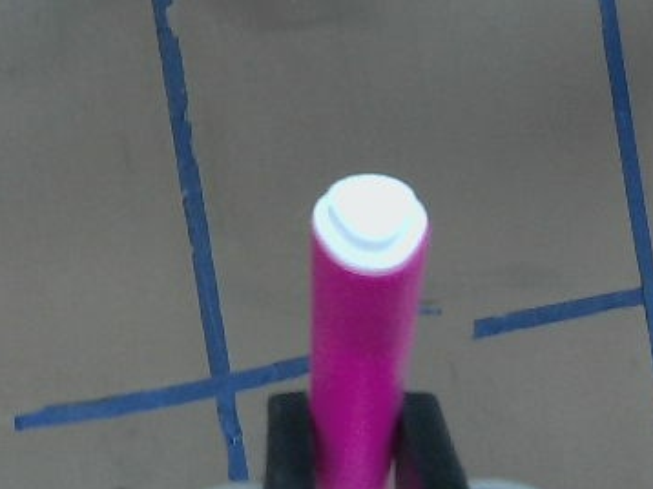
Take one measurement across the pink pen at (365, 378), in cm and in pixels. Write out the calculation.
Actual size: about 1.4 cm
Opposite edges: (312, 378), (404, 379)
Size in pixels = sqrt((404 - 312)^2 + (379 - 378)^2) = 92 px
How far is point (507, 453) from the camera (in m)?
0.449
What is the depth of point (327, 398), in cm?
13.4
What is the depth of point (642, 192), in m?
0.465
